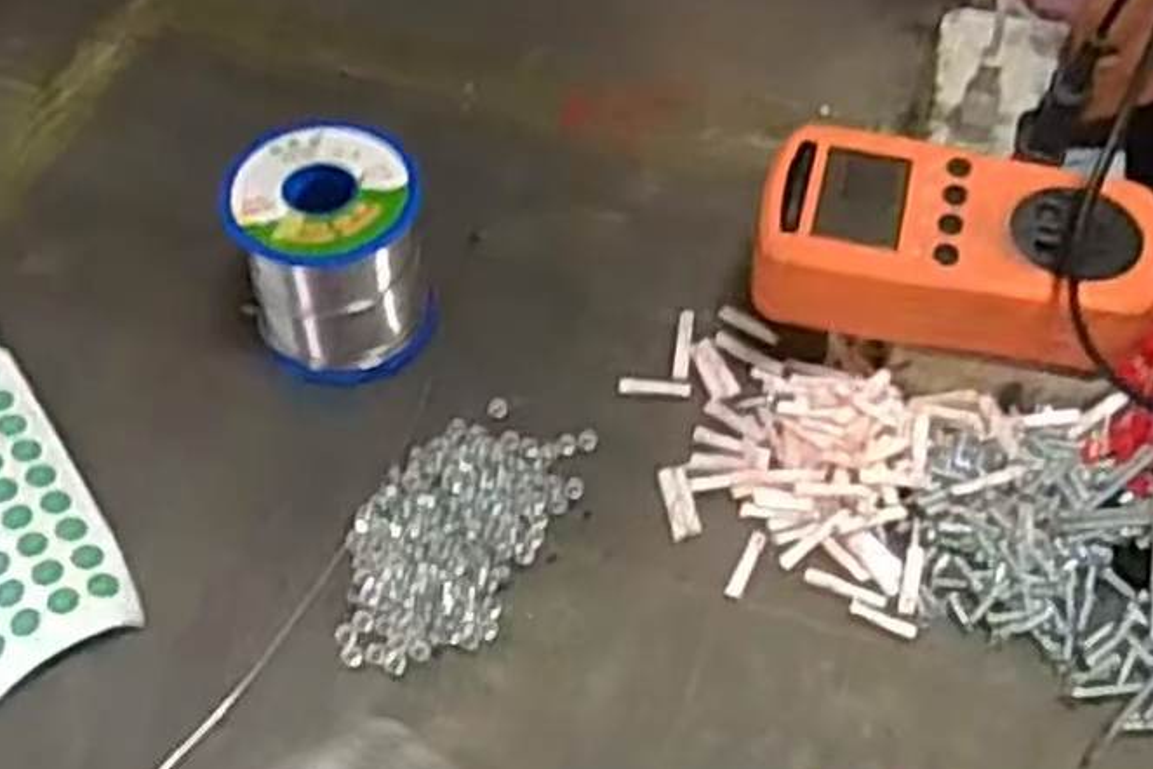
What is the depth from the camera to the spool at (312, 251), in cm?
46.4
